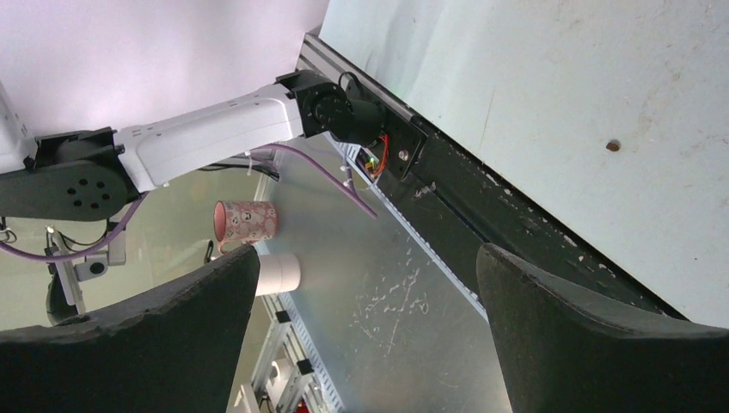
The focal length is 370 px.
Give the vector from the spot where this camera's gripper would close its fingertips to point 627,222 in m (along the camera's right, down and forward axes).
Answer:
(0.214, -0.005, 0.150)

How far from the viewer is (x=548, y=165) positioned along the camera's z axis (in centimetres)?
35.1

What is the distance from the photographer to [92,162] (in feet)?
1.13

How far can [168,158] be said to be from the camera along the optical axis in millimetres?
387

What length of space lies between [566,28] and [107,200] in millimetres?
465

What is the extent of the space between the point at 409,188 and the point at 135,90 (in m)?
0.52

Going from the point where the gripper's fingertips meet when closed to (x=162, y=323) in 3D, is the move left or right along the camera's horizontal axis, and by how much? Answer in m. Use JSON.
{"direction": "left", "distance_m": 0.045}

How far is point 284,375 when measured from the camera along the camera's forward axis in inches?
30.93

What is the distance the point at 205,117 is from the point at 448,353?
1.269 feet

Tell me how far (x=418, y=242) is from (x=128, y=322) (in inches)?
16.71

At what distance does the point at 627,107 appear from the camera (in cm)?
30.0

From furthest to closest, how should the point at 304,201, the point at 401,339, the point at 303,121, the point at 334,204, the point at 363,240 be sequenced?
the point at 304,201, the point at 334,204, the point at 363,240, the point at 401,339, the point at 303,121

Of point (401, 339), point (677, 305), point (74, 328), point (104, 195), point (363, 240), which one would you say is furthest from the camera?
point (363, 240)

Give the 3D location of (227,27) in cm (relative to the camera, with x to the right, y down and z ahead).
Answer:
(-24.9, -31.9, 65.1)

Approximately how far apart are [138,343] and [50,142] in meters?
0.42

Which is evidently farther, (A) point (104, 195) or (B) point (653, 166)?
(A) point (104, 195)

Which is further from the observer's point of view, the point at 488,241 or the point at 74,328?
the point at 488,241

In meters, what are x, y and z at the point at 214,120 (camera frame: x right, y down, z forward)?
(-0.165, -0.093, 0.397)

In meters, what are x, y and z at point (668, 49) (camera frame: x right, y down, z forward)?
(0.229, -0.120, 0.279)

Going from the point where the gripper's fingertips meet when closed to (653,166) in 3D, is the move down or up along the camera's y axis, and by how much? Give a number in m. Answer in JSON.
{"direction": "up", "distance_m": 0.050}

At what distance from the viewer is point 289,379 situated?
0.76 meters

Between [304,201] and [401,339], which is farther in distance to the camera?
[304,201]

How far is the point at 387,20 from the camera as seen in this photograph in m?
0.54

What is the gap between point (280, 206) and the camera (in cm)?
81.3

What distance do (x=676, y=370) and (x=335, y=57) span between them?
2.179ft

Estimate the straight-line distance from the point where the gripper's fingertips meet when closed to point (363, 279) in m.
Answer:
0.44

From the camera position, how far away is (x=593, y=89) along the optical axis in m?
0.32
